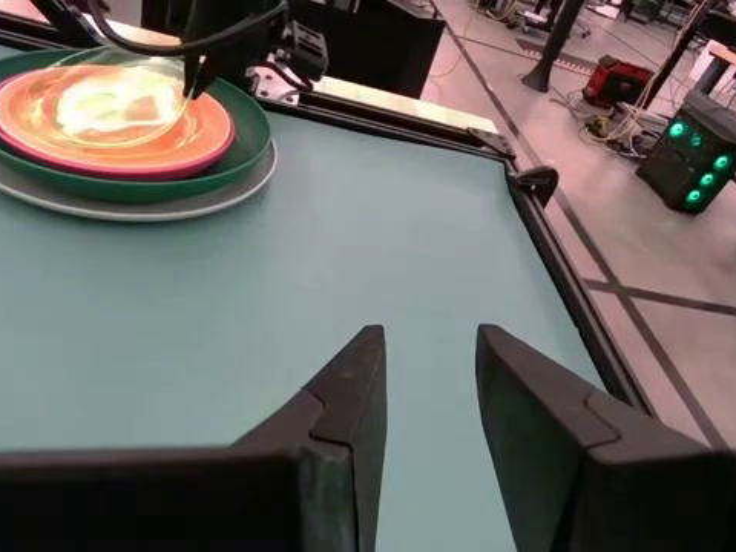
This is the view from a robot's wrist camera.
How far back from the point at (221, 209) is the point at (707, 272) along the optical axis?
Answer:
2.22 m.
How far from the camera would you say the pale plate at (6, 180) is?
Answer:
0.38 m.
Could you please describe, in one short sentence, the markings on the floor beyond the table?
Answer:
The pale floor is marked with dark straight lines that cross one another.
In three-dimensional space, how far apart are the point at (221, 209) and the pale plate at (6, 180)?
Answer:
0.16 m.
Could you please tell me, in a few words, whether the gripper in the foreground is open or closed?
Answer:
It is open.
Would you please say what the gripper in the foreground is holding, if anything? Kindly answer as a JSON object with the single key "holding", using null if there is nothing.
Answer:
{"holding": null}
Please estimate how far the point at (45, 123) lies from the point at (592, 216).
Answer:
2.84 m.
